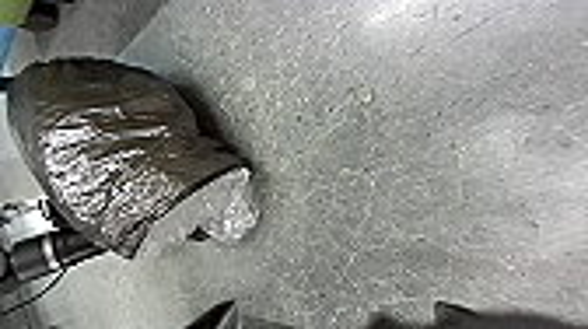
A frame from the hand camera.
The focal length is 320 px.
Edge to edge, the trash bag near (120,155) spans 18.6 cm.
